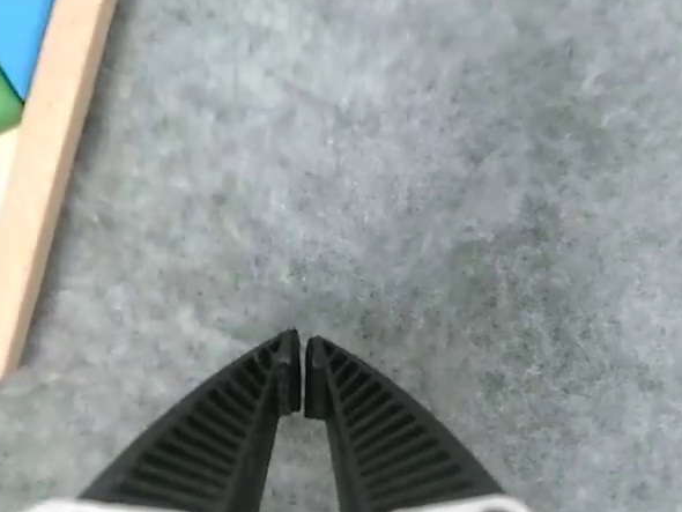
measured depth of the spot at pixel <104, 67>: 4.9in
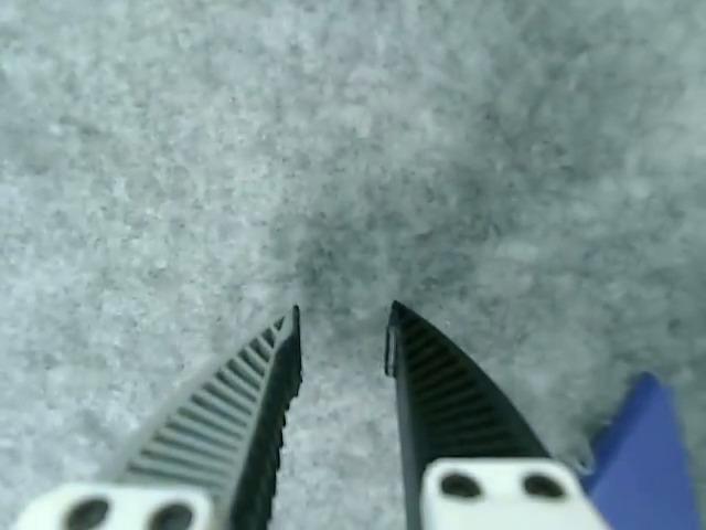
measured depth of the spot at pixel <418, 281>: 4.7in
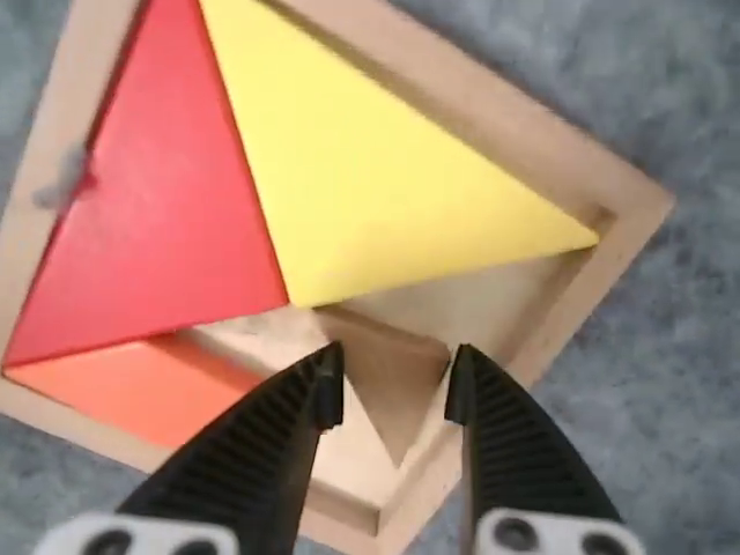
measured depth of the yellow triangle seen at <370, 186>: 4.4in
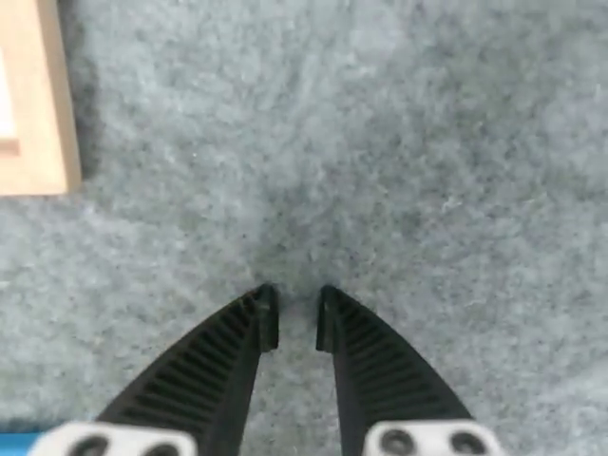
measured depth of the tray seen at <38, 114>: 3.7in
